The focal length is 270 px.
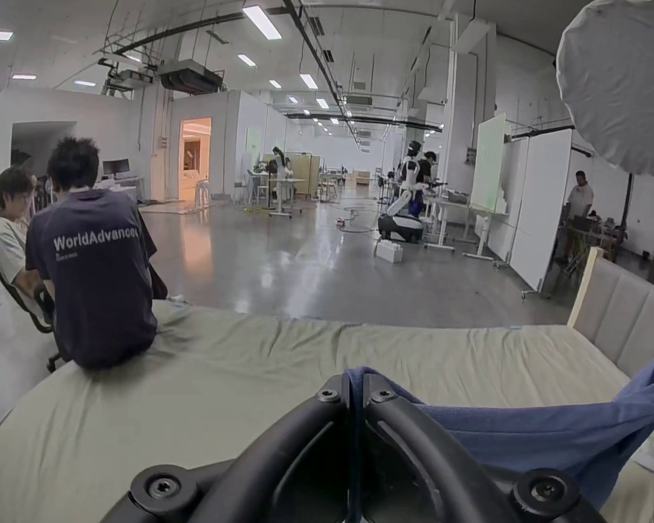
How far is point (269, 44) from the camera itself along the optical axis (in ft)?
16.599

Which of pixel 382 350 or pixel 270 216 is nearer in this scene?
pixel 382 350

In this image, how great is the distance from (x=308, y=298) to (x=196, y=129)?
629.4 cm

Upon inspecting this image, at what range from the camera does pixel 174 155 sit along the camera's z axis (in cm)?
608.8

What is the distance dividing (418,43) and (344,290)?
6093mm

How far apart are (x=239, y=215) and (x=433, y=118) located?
519.6 cm

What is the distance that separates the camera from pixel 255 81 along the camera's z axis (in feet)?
19.994

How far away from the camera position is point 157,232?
398.1cm

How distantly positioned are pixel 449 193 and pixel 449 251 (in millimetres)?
899

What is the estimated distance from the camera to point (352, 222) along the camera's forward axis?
16.269ft

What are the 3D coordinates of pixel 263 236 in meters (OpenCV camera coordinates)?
(-0.949, -0.367, 3.958)

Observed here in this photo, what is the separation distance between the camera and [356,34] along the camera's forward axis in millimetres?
4878

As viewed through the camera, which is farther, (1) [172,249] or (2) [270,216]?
(2) [270,216]

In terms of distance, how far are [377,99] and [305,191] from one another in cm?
323.9

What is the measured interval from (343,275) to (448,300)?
3.476 feet

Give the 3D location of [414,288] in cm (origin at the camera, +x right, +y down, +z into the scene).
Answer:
(82.7, 25.8, 246.9)

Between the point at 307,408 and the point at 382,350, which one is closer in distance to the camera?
the point at 307,408

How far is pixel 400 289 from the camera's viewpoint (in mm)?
2437

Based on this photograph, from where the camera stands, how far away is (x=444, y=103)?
5415 millimetres

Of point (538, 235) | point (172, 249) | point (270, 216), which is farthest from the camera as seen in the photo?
point (270, 216)

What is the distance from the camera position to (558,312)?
195.4cm

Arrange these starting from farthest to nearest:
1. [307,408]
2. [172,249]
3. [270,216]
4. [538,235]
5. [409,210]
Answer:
1. [270,216]
2. [409,210]
3. [172,249]
4. [538,235]
5. [307,408]

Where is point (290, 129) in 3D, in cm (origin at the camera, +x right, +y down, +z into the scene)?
(-100.2, -343.1, 652.8)
